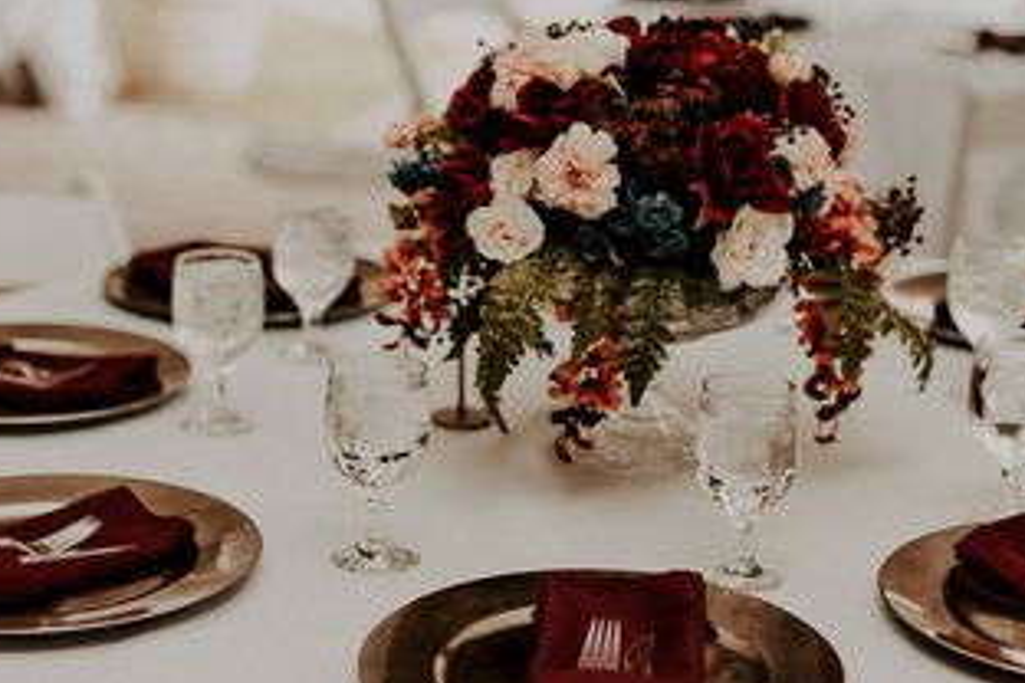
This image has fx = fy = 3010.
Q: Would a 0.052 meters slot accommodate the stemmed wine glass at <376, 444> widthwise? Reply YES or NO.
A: NO.
